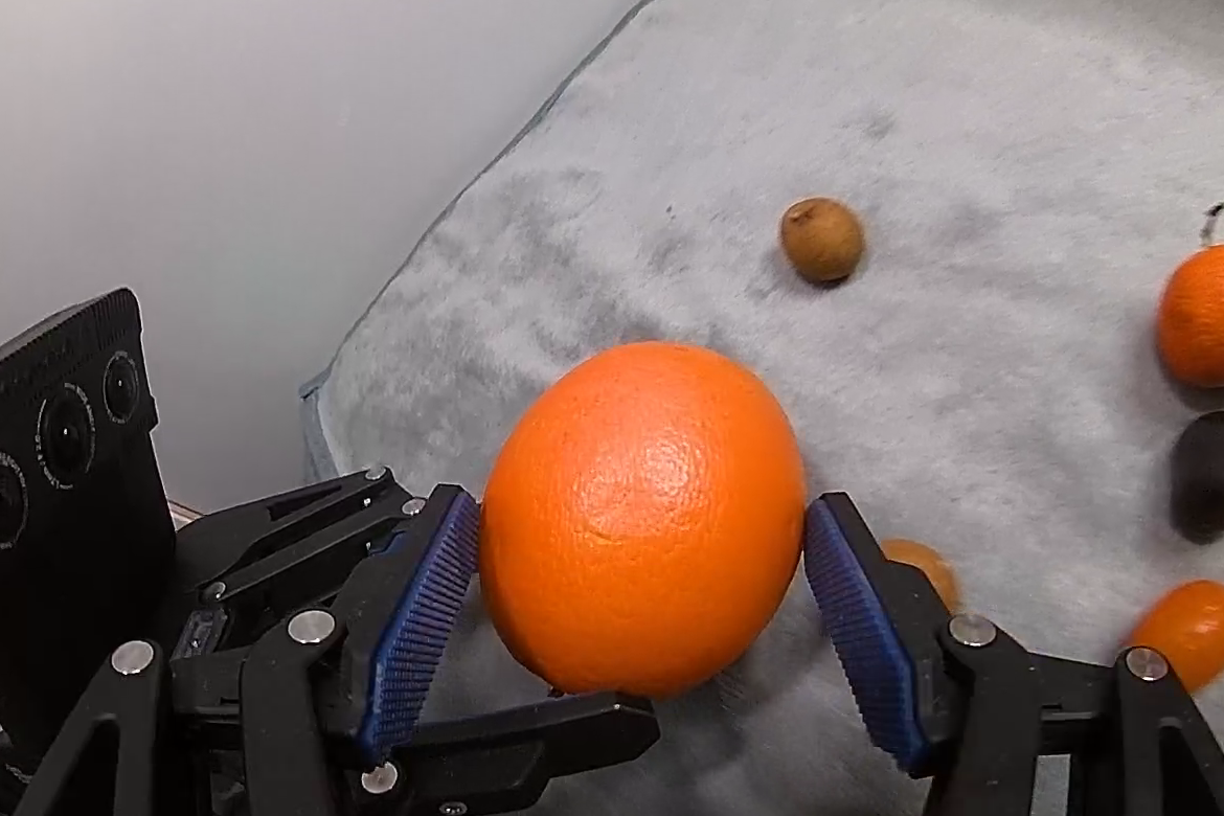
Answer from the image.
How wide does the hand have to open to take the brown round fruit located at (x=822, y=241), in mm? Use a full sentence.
A grasp on the brown round fruit located at (x=822, y=241) requires a jaw opening of about 26 millimetres.
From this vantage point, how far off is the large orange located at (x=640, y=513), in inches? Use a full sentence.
In this image, the depth of the large orange located at (x=640, y=513) is roughly 4 inches.
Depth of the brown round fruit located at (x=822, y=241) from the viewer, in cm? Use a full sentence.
The brown round fruit located at (x=822, y=241) appears at a camera distance of 18 centimetres.
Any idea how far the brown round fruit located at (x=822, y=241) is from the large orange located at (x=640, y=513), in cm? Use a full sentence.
Measured in 3D, the distance from the brown round fruit located at (x=822, y=241) to the large orange located at (x=640, y=513) is 11 centimetres.
